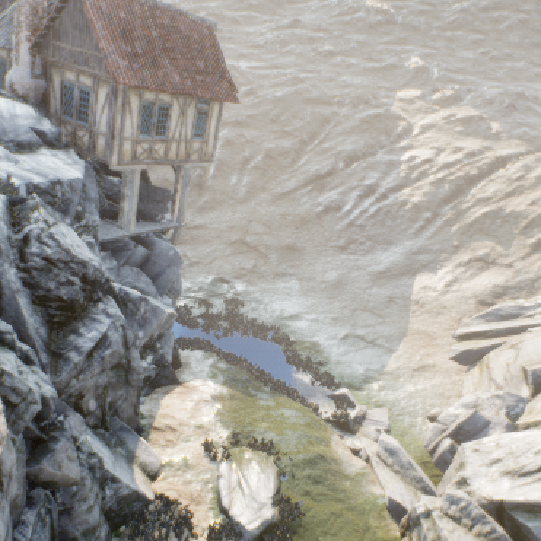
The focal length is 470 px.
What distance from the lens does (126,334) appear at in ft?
47.5

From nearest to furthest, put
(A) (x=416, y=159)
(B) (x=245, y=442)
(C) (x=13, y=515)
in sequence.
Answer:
(C) (x=13, y=515), (B) (x=245, y=442), (A) (x=416, y=159)

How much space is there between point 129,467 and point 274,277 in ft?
73.2

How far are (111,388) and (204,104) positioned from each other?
1345cm

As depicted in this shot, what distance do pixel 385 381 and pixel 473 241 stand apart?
18163 millimetres

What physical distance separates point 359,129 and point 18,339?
48.2 m

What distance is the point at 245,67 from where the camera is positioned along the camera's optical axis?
210 feet

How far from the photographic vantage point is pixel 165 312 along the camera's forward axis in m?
18.6

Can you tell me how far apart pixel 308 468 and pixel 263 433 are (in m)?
2.36

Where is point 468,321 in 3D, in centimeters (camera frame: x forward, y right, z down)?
(3017, 1312, 340)

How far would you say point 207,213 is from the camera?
4067cm

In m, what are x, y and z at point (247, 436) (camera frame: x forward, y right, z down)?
(17.77, -0.87, 6.44)

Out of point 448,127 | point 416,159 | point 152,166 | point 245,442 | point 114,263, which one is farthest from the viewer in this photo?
point 448,127

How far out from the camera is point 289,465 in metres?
16.6

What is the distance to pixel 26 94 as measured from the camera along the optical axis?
1885 centimetres

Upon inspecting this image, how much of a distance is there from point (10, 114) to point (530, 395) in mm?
24447

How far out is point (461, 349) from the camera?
27.6 metres

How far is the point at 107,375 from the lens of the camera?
13.5 metres

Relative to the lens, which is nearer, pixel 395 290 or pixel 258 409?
pixel 258 409

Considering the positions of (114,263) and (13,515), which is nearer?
(13,515)

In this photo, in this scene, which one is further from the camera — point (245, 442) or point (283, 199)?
point (283, 199)

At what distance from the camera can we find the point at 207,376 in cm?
2190

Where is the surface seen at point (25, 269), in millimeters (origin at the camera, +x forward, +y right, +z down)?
(11571, -5927, -11)
